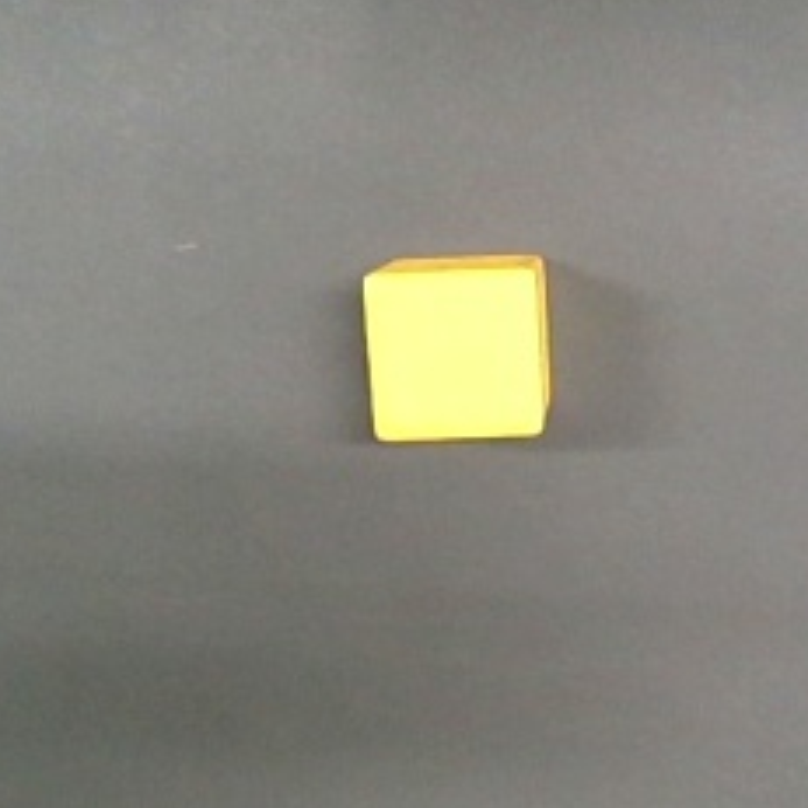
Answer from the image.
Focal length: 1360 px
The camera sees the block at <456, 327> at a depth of 15.6 in.
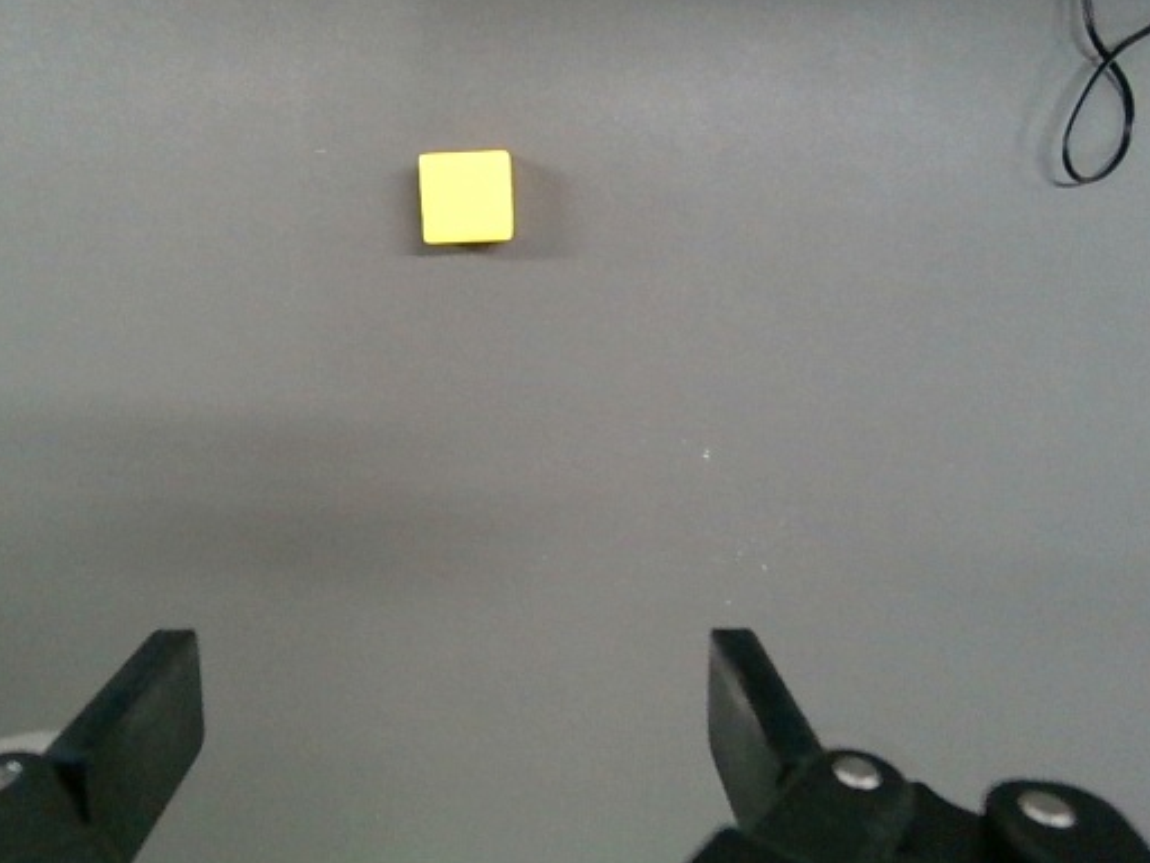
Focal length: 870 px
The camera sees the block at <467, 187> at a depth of 19.2 in.
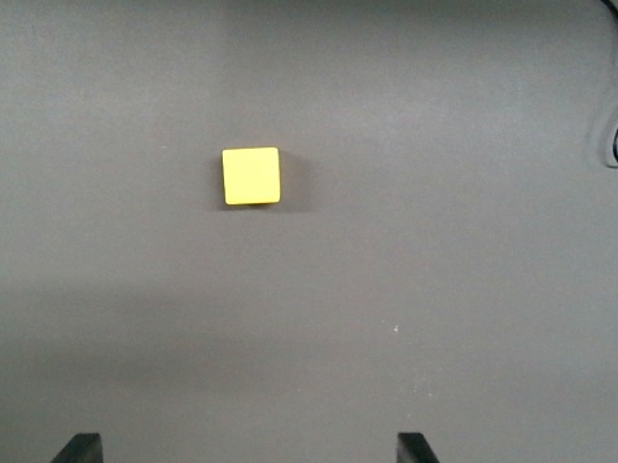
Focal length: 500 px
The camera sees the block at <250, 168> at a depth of 18.2 in.
